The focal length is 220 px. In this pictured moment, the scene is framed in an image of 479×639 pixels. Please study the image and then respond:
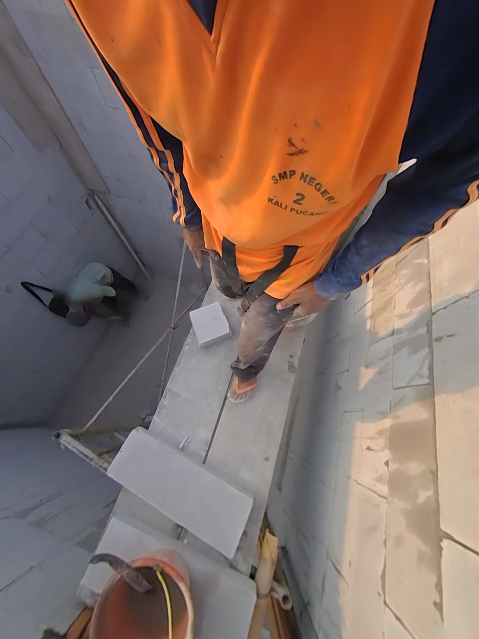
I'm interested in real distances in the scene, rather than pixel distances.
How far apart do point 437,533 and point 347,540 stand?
0.503 meters

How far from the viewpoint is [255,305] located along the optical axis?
0.580 meters

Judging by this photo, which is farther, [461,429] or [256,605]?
[256,605]

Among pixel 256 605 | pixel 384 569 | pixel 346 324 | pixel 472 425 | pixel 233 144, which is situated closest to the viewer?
pixel 233 144

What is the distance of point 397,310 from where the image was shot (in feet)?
3.307

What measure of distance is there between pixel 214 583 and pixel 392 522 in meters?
0.702

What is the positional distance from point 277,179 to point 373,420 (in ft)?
3.507

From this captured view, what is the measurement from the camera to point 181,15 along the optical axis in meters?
0.135

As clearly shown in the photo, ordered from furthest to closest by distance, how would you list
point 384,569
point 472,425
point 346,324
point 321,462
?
point 346,324 > point 321,462 > point 384,569 > point 472,425

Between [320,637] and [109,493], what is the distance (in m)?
1.550

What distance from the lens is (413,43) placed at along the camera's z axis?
11.3cm

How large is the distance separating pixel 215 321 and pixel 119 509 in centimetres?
94.2

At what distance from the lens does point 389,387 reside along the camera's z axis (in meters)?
0.902

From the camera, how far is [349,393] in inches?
48.65

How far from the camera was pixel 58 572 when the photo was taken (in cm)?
106.4

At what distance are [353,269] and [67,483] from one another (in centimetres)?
240.5

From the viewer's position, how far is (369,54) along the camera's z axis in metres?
0.118

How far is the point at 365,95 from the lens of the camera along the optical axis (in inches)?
5.15

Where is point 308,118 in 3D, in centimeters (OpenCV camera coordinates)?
(4.8, -14.0, 15.6)

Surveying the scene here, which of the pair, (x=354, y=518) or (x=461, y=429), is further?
(x=354, y=518)

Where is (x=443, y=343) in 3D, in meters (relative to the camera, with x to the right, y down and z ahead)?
(0.642, 0.077, 0.703)

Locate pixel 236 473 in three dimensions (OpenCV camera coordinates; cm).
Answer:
(-1.3, 72.3, 104.6)

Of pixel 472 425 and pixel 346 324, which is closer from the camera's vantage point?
pixel 472 425
